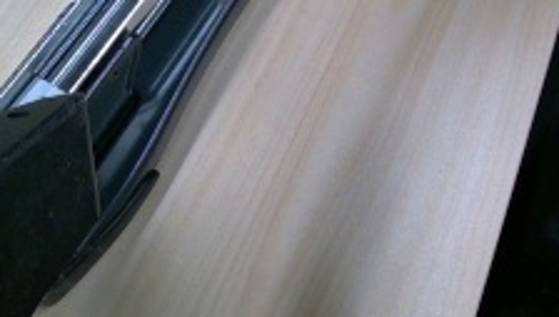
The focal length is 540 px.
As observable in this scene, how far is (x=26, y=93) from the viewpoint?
14.8cm

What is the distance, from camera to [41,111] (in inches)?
3.36

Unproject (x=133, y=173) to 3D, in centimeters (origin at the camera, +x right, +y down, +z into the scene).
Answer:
(-4.4, 0.4, 17.2)

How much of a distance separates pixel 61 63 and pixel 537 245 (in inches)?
7.67

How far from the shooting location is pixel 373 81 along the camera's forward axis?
0.199m

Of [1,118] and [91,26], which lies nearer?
[1,118]

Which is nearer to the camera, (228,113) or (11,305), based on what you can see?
(11,305)

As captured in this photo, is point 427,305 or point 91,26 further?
point 427,305

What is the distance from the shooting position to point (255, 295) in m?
0.177

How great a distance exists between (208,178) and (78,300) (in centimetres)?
5.4

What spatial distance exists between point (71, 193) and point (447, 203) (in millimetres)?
136

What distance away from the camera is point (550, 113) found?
23.9cm

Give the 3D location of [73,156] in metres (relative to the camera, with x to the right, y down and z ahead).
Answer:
(-0.032, -0.001, 0.088)

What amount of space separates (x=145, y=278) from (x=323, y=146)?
0.236ft

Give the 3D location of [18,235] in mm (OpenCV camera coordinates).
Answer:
(-34, 10, 75)

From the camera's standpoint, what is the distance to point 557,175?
0.231 m

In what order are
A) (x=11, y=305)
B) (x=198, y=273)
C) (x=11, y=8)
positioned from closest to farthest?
(x=11, y=305) → (x=198, y=273) → (x=11, y=8)

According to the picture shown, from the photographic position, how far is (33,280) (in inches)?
3.14

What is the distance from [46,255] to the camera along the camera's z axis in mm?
82

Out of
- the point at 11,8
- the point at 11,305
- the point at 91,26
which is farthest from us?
the point at 11,8

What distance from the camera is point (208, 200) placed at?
0.604 feet

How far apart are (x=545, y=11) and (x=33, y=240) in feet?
0.682

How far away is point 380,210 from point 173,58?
87 millimetres
